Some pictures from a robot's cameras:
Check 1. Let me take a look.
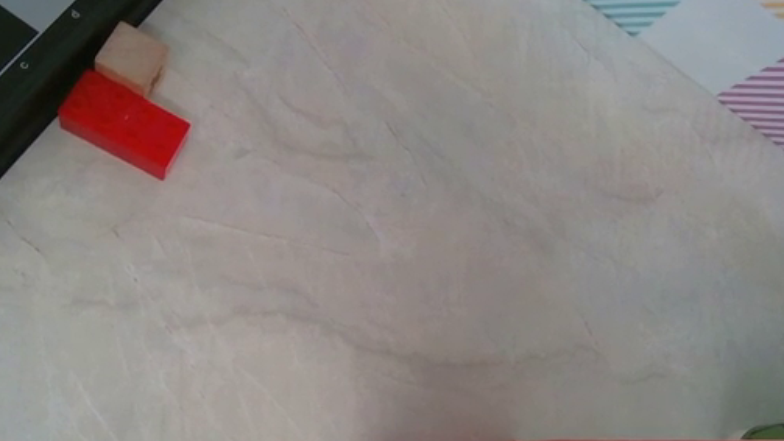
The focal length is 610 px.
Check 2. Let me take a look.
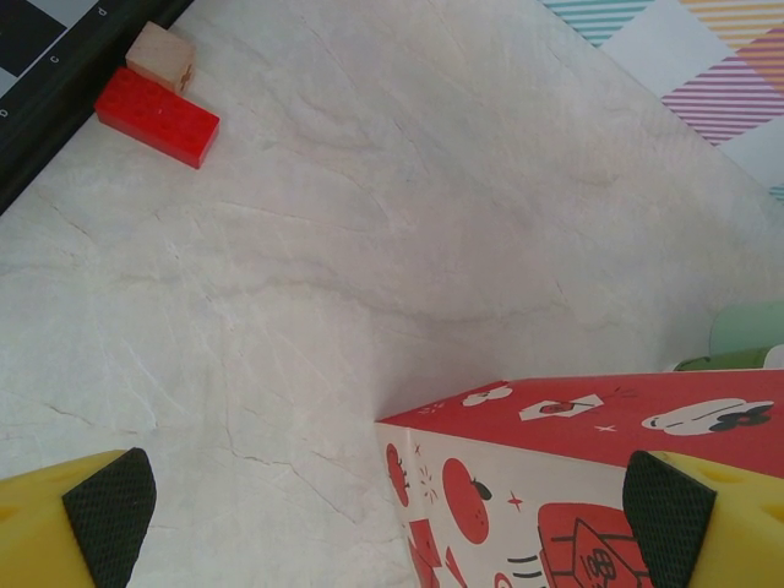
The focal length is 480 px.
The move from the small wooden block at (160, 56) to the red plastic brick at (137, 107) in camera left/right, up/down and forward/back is 1.3 centimeters to the left, 3.1 centimeters down and 0.0 centimeters forward.
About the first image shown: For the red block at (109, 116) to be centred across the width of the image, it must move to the right.
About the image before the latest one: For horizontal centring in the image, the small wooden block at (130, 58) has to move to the right.
